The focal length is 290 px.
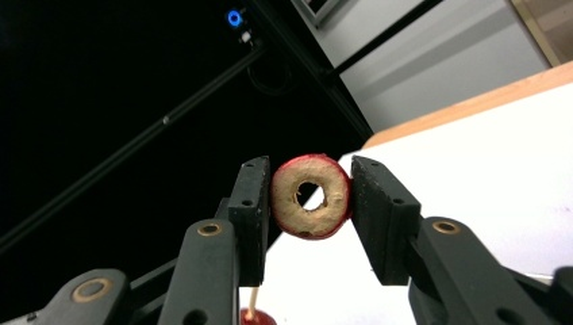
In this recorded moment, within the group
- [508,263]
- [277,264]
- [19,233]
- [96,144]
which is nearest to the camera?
[508,263]

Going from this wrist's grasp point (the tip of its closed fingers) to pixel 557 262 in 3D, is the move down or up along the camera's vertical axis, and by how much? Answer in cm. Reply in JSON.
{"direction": "down", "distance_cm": 5.3}

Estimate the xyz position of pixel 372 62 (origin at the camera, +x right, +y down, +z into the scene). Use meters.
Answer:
(0.481, -0.551, 1.633)

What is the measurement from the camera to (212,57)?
1420 mm

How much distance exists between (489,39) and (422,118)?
3.392 ft

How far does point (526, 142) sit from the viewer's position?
26.9 centimetres

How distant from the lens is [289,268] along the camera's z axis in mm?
397

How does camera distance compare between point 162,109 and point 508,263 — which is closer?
point 508,263

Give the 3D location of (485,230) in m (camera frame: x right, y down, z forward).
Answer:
(0.154, 0.053, 0.225)

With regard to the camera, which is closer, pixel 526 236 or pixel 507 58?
pixel 526 236

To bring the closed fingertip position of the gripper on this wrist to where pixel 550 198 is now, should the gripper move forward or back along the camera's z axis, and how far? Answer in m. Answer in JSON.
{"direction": "forward", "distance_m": 0.096}

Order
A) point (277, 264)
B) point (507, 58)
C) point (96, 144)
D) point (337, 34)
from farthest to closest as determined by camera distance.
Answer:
point (337, 34), point (507, 58), point (96, 144), point (277, 264)

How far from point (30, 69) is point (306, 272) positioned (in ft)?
4.175

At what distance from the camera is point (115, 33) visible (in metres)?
1.216

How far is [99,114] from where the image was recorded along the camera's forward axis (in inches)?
45.08

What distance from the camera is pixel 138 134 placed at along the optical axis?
119.9cm

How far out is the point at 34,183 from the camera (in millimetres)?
1019

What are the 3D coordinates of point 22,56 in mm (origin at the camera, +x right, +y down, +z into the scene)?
(-952, -382, 1055)

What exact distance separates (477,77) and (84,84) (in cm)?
167.2

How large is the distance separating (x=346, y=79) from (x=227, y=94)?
789mm

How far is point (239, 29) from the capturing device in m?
1.520

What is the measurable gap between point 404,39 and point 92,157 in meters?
1.485

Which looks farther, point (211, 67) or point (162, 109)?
point (211, 67)

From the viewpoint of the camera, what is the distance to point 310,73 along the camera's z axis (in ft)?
4.913

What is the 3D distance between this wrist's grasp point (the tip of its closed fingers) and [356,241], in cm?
25.0

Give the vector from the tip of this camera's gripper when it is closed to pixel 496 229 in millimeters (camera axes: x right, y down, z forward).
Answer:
(150, 44, 107)

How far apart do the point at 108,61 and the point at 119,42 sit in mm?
98
